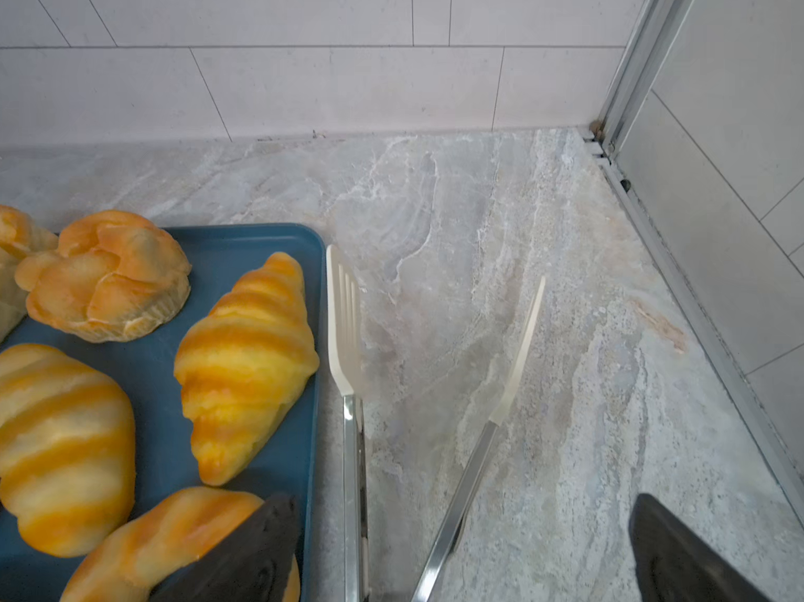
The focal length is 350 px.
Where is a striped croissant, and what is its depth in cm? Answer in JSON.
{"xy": [246, 360], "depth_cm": 20.3}
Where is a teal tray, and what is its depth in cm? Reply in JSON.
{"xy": [165, 429], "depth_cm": 22.4}
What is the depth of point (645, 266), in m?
0.33
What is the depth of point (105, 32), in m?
0.32
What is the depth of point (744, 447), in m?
0.25
